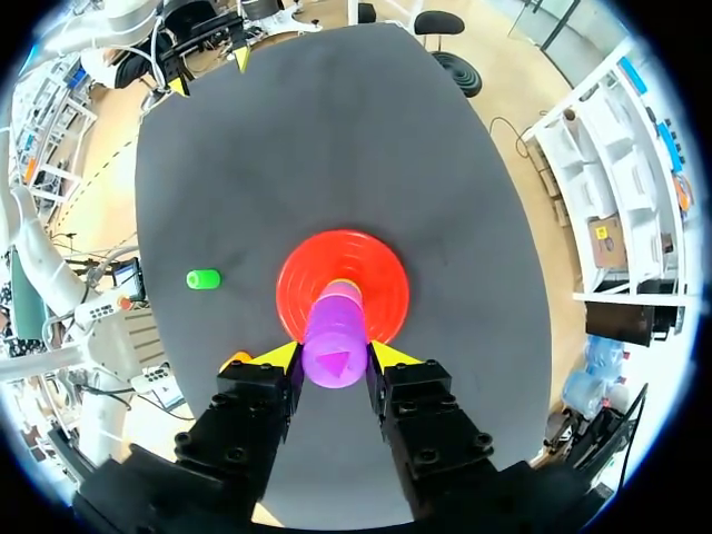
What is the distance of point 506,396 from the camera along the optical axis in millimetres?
278

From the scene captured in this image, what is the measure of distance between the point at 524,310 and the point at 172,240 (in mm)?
592

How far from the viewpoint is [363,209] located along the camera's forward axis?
1.022 feet

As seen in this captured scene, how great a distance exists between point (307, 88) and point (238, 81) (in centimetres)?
16.0

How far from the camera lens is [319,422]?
0.293m

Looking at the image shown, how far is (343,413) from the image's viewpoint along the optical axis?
0.293m

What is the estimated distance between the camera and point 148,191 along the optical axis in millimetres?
334

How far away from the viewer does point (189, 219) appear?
0.324 meters

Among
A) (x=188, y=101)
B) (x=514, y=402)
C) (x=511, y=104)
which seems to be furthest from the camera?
(x=511, y=104)

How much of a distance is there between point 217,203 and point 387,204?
257mm

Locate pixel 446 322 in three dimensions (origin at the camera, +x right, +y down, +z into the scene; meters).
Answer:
(0.144, 0.086, 0.296)

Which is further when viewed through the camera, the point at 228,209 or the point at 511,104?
the point at 511,104

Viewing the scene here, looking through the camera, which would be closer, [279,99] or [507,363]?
[507,363]

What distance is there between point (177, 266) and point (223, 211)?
12.4cm

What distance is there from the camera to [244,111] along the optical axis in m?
0.332

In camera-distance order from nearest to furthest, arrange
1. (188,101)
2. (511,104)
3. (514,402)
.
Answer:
(514,402), (188,101), (511,104)

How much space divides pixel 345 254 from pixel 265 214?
0.428ft

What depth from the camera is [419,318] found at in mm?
299

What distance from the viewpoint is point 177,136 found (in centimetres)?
33.7

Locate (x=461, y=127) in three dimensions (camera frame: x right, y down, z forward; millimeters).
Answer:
(198, -222, 311)

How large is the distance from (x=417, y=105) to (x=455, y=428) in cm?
41.9

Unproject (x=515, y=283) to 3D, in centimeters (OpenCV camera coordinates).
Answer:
(26.8, 3.6, 29.2)
